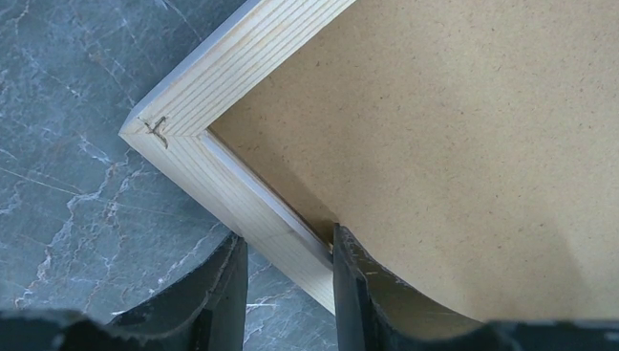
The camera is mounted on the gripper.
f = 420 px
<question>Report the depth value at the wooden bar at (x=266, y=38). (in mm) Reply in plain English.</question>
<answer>Maybe 110 millimeters.</answer>
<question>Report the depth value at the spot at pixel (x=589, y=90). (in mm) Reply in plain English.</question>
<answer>Maybe 141 millimeters.</answer>
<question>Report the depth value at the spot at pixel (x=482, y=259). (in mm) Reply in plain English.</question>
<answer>Maybe 171 millimeters.</answer>
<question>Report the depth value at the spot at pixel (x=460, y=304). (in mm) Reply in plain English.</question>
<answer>Maybe 182 millimeters.</answer>
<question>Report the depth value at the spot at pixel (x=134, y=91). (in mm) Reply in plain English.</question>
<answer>Maybe 127 millimeters.</answer>
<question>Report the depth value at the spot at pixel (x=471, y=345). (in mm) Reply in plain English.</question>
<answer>Maybe 34 millimeters.</answer>
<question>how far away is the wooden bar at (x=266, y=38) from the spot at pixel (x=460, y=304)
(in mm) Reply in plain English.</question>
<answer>approx 141 millimeters</answer>
